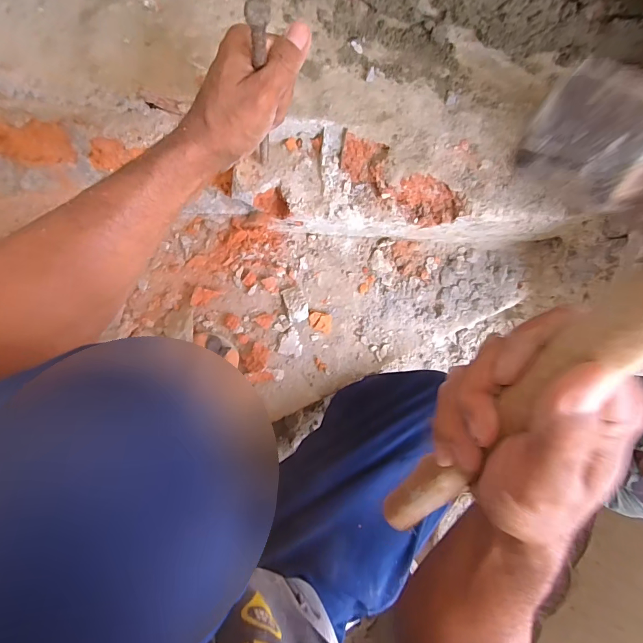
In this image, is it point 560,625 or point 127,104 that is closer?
point 127,104

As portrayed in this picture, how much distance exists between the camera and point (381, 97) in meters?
0.485

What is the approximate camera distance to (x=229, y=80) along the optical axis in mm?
298

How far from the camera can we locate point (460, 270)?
0.655m

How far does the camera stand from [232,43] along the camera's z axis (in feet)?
0.990

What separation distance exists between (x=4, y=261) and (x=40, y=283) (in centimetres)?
2.4

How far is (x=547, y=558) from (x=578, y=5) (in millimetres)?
499

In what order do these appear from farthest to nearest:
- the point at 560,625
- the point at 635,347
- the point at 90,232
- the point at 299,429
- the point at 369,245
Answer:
the point at 560,625 → the point at 299,429 → the point at 369,245 → the point at 90,232 → the point at 635,347

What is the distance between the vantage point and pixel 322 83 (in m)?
0.478

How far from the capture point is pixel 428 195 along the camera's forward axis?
51.8 cm

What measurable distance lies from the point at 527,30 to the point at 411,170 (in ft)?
0.595

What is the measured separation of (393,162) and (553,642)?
62.50 inches

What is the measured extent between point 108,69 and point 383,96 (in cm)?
32.3

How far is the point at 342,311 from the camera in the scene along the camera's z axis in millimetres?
619

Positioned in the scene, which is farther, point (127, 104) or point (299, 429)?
point (299, 429)

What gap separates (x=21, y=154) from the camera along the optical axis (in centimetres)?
51.0

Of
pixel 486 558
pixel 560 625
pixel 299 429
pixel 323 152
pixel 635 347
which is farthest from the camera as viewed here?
pixel 560 625

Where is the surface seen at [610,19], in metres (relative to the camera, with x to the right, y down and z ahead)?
(0.287, -0.299, 0.385)

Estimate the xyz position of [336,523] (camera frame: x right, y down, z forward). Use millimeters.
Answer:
(17, 233, 447)

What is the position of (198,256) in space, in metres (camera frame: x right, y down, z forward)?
(-0.187, -0.098, 0.588)

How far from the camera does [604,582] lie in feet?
4.604

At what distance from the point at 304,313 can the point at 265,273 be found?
0.088 metres
